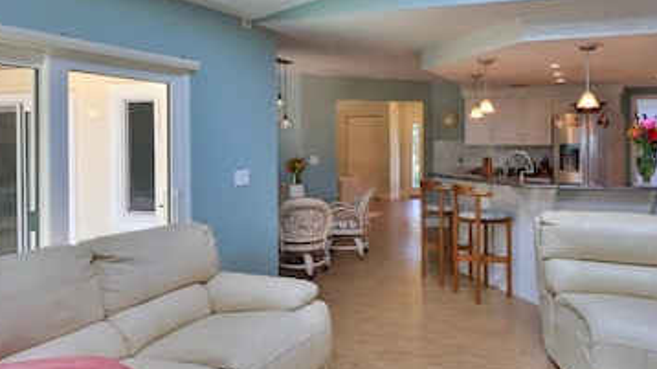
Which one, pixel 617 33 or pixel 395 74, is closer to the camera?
pixel 617 33

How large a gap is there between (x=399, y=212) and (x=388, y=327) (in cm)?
588

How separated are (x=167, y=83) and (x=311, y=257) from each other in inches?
97.8

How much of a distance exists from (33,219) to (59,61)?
911 mm

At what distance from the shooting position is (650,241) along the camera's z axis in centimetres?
279

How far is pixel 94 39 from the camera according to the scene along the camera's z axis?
3316 millimetres

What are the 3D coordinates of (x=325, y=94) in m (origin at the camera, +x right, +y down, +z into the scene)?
(0.01, -1.49, 8.21)

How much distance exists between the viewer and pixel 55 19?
310 cm

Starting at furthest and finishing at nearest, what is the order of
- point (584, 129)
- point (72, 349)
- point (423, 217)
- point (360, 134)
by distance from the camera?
point (360, 134)
point (584, 129)
point (423, 217)
point (72, 349)

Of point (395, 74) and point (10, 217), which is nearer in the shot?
point (10, 217)

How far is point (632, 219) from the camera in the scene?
2.91 metres

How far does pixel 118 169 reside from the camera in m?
3.93

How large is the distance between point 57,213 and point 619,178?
21.1ft

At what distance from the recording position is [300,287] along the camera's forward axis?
300cm

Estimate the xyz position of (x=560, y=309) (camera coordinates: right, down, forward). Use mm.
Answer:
(1463, 789, 2938)

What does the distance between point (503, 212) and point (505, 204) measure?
0.08m

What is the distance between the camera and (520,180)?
4.56 metres

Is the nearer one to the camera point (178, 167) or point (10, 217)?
point (10, 217)

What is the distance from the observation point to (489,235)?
4.81 metres

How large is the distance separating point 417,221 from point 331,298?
4161mm

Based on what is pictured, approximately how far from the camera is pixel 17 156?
3.22 metres

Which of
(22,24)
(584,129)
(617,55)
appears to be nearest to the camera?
(22,24)

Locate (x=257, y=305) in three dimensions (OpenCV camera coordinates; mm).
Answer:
(-370, 687, 3036)
